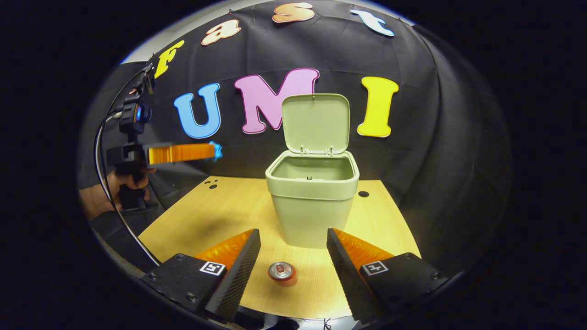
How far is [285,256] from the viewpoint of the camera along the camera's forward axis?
1.159 ft

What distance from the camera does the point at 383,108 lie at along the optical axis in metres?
0.45

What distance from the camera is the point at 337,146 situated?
399 mm

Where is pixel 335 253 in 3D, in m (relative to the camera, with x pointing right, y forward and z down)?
(0.036, 0.105, 0.081)

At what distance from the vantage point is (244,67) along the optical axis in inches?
17.07

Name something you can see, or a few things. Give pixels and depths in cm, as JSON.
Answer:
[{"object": "tabletop", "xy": [220, 215], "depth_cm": 53.1}, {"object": "garbage bin", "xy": [312, 196], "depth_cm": 26.9}, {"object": "pop can", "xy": [283, 274], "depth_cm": 21.6}]

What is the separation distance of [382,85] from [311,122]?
36.3 centimetres

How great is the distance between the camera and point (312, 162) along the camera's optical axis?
44.3 centimetres

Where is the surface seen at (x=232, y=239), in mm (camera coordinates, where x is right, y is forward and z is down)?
(-56, 113, 72)

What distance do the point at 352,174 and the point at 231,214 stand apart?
495mm

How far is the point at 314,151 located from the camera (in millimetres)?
423

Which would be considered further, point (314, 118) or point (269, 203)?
point (269, 203)

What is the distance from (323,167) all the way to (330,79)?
0.37m

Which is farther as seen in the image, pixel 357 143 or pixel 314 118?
pixel 357 143

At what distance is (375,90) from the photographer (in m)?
0.41

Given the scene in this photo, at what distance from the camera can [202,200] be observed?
2.092ft

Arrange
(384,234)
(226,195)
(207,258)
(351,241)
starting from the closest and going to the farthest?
(207,258), (351,241), (384,234), (226,195)

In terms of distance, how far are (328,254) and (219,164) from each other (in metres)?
0.72
